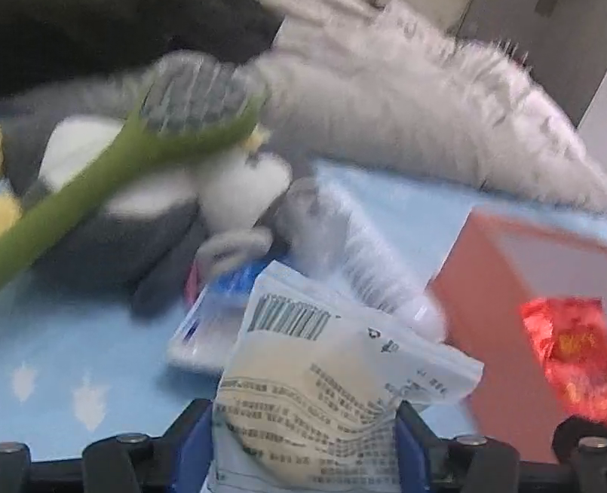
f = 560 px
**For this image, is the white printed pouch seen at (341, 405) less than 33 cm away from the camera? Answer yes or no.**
yes

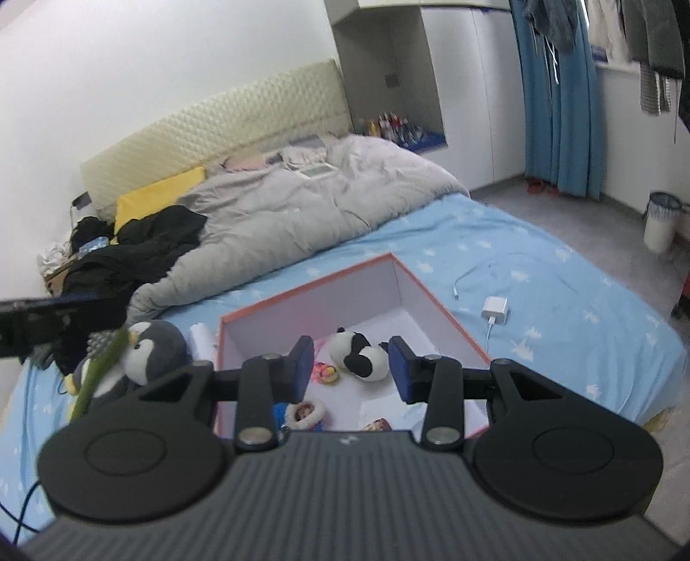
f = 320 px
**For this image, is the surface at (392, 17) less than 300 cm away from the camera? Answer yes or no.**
yes

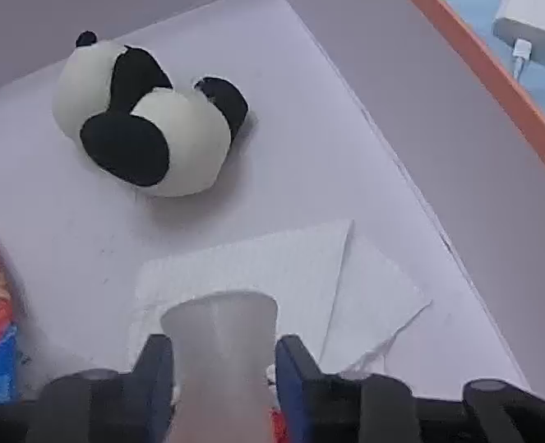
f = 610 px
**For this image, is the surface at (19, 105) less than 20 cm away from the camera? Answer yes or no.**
no

